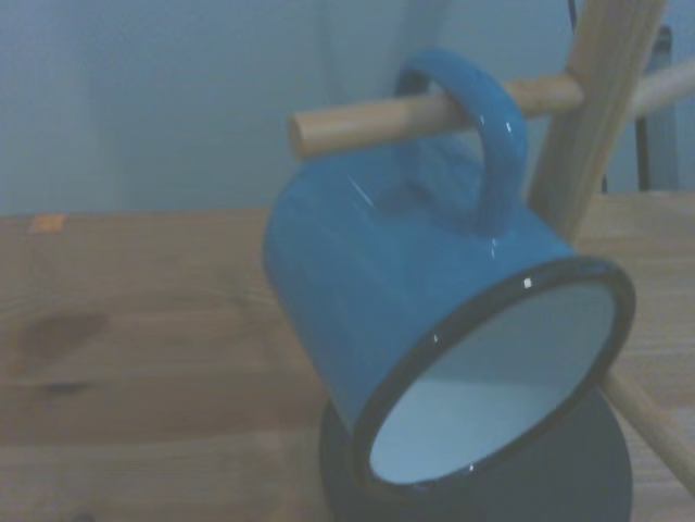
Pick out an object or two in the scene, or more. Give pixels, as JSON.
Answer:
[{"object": "mug", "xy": [434, 306]}]

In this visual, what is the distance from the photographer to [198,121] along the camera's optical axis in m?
0.807

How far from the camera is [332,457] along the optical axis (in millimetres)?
345

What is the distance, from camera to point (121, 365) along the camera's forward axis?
15.41 inches

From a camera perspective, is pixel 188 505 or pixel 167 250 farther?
pixel 167 250

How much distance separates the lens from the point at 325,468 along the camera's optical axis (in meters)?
0.342

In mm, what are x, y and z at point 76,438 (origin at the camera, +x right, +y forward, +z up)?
(-141, 354, -92)

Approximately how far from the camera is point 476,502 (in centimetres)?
32.7

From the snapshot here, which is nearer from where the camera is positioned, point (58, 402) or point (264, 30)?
point (58, 402)

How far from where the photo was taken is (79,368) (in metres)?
0.390

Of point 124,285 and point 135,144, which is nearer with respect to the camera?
point 124,285

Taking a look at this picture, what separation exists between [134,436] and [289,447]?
0.082m

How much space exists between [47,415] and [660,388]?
0.337 m

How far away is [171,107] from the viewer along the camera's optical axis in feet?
2.592

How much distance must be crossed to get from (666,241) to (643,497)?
0.187 meters

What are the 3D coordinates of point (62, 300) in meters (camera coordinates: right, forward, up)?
(-0.182, 0.432, -0.023)

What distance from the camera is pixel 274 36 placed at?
0.738 meters

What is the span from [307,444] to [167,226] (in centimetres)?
20.6
